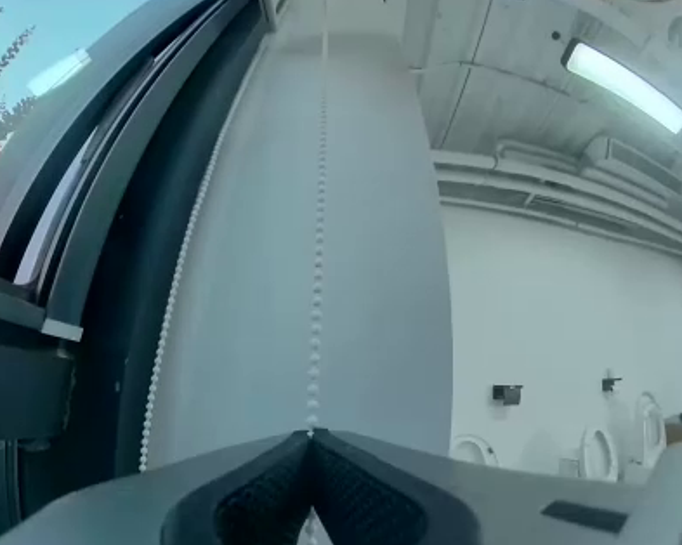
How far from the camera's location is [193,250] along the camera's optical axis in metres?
0.21

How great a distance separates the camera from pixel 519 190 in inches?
71.08

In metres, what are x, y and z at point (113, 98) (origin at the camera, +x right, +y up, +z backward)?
(-0.244, 0.210, -0.207)

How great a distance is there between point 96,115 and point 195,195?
15.9 centimetres

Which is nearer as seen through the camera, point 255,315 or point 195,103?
point 255,315

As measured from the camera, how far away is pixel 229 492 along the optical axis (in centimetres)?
5.2

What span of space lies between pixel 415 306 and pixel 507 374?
74.59 inches

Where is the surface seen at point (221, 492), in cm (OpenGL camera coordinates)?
(-3.1, -5.9, -5.1)

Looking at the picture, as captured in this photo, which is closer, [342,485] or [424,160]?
[342,485]

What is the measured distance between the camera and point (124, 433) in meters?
0.12

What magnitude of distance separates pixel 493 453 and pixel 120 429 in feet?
5.75

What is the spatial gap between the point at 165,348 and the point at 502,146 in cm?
222.5

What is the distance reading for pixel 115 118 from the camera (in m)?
0.17

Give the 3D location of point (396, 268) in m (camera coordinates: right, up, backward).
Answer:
(0.043, 0.004, -0.203)

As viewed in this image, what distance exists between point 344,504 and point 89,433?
0.19 metres

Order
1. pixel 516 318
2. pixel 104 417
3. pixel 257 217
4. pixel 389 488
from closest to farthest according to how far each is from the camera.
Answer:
pixel 389 488, pixel 104 417, pixel 257 217, pixel 516 318

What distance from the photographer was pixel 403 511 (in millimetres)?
55

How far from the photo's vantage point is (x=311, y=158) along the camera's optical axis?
0.25 metres

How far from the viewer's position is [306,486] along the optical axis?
0.285 ft

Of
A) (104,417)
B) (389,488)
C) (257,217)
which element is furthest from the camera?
(257,217)

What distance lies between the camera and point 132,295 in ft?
0.51

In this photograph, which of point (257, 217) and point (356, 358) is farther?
point (257, 217)

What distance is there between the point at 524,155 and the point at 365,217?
218.5cm
